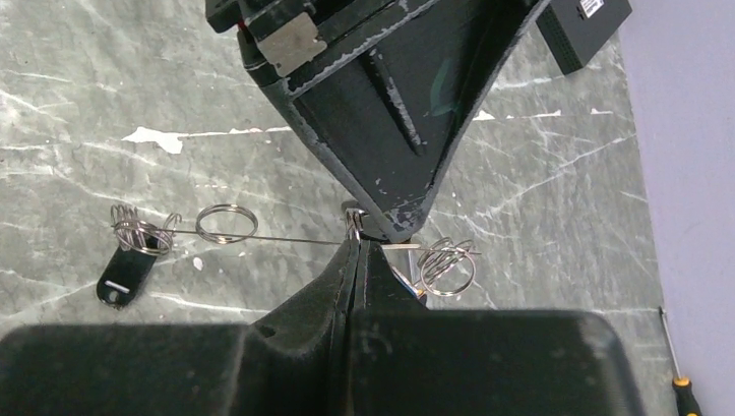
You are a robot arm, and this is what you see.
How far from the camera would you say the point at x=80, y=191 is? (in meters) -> 0.260
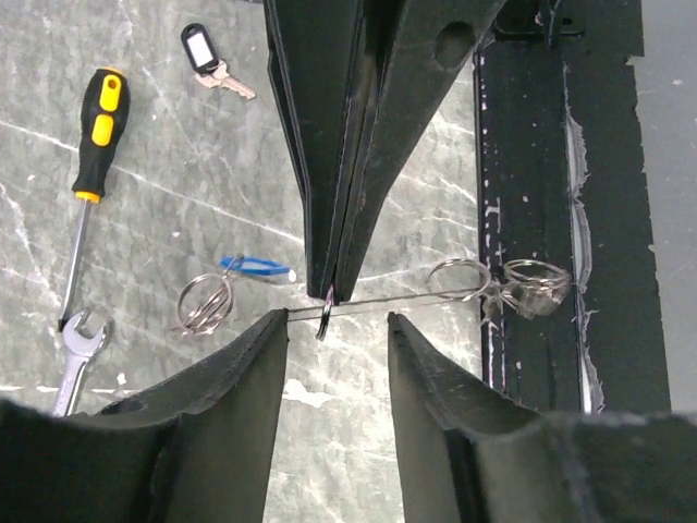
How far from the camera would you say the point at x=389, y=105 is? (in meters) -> 0.100
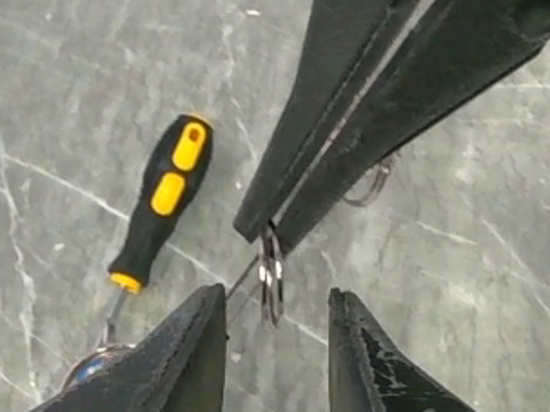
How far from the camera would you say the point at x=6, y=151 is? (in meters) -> 0.497
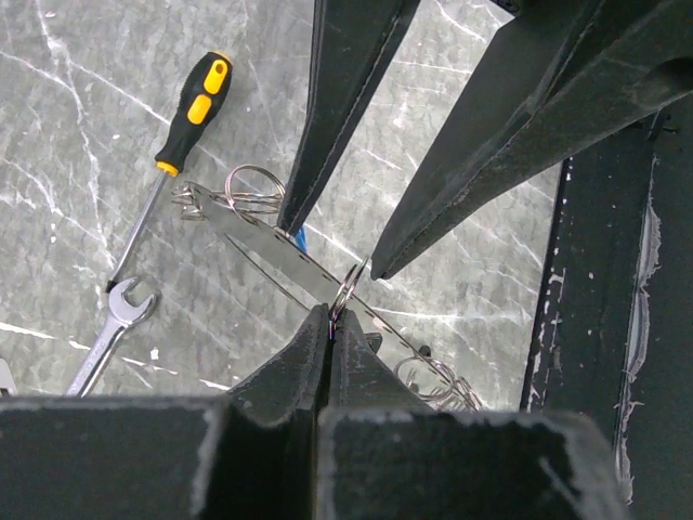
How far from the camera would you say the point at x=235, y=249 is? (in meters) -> 0.349
